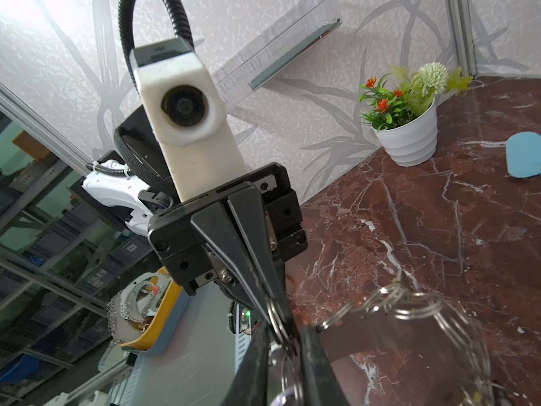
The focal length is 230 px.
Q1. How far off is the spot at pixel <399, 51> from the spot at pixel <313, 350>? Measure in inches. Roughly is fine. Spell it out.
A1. Thirty-one inches

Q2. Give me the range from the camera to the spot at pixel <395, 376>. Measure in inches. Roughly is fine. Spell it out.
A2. Twelve inches

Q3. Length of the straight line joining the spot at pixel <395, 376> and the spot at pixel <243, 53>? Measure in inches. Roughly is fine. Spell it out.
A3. Twenty-seven inches

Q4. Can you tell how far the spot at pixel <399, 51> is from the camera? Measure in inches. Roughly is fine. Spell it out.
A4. Twenty-four inches

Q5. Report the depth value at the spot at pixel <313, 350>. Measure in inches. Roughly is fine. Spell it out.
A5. Three inches

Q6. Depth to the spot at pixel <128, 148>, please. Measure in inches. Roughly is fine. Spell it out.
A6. Eight inches

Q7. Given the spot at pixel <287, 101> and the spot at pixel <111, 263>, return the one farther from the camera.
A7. The spot at pixel <111, 263>

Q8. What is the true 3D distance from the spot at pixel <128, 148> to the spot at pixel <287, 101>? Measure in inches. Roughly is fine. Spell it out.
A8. Twenty-one inches

